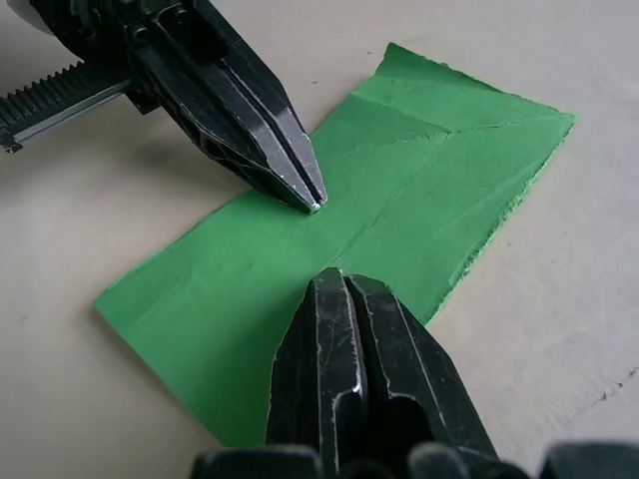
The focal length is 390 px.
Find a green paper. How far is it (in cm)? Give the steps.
Pixel: (431, 154)
Opposite edges: (172, 388), (511, 95)
Size in the image = √((511 - 172)² + (388 - 95)²) = 448 px
Physical size ≈ 13.9 cm
Depth = focal length · physical size / size in the image = 390 · 13.9 / 448 = 12.1 cm
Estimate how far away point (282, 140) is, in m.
0.114
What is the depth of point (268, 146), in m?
0.111
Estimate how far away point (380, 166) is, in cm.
12.4
